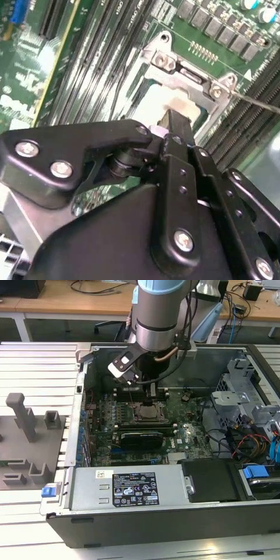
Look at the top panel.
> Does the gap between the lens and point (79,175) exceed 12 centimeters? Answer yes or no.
no
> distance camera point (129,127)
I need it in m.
0.112 meters or so.
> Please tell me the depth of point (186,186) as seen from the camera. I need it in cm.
About 8.5 centimeters.
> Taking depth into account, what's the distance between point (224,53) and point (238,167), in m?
Best guess: 0.101 meters.
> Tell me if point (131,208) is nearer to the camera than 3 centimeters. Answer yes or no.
no
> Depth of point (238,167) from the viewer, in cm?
About 20.8 centimeters.
